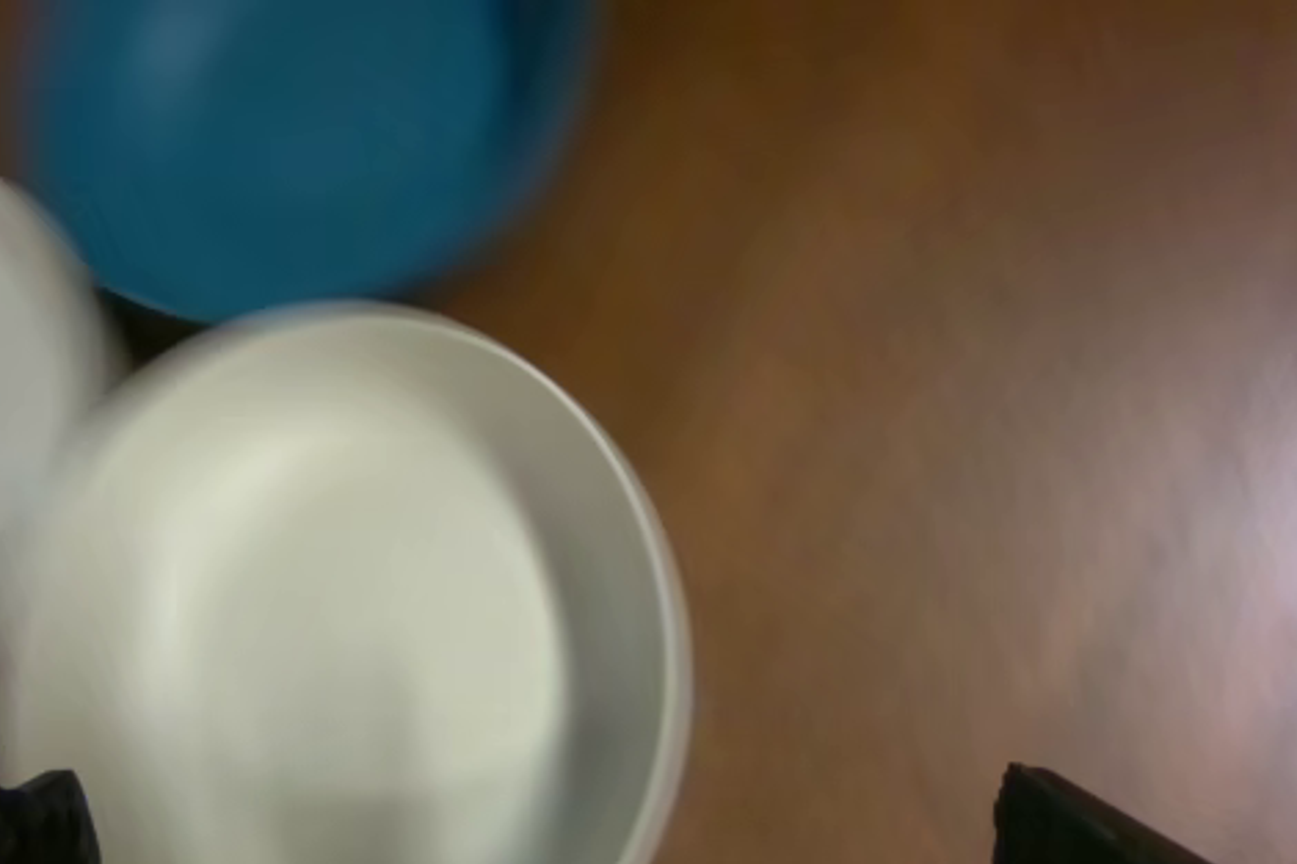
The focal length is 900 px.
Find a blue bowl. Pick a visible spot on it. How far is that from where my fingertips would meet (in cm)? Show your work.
Where the fingertips would meet: pixel (519, 822), depth ≈ 9.5 cm
Blue bowl: pixel (288, 147), depth ≈ 32.6 cm
Ahead = object depth - fingertip depth = 32.6 - 9.5 = 23.1 cm
Right of the fingertips ≈ -8.5 cm
Down from the fingertips ≈ -16.1 cm
Total distance = sqrt(ahead^2 + right^2 + down^2) = sqrt(23.1^2 + (-8.5)^2 + (-16.1)^2) = 29.4 cm
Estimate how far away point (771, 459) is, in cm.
26.2
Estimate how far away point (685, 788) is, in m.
0.25
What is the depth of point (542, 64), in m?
0.31
